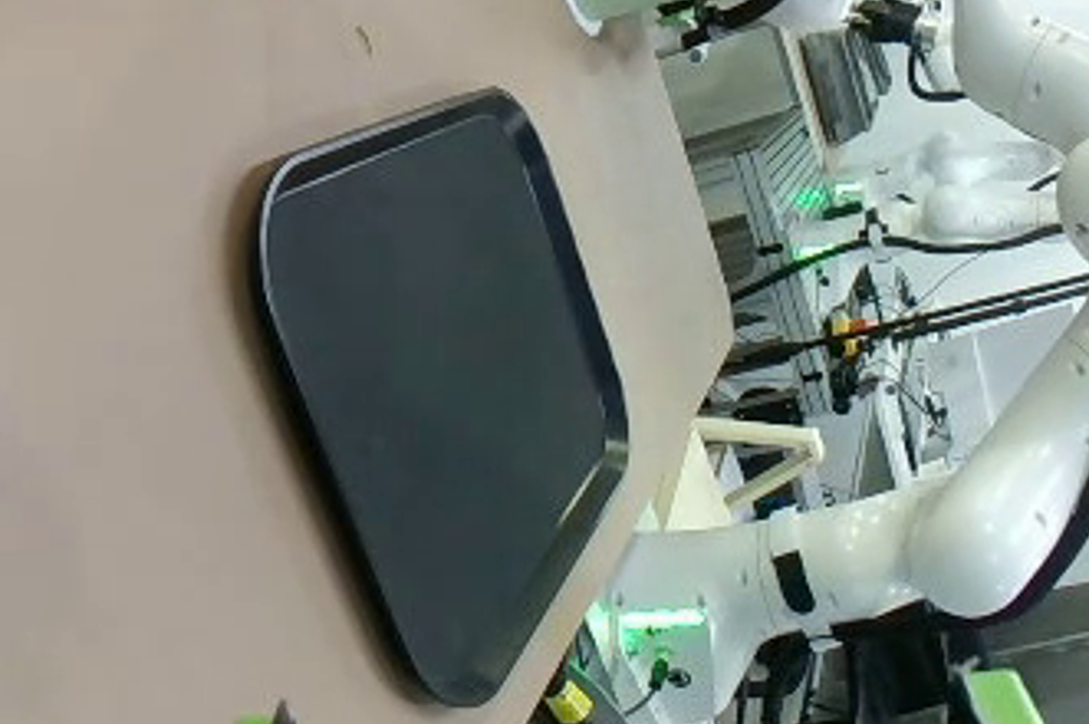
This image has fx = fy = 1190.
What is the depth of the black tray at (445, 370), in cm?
60.2
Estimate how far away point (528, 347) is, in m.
0.698
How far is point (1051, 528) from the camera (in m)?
0.960
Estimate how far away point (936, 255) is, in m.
2.354
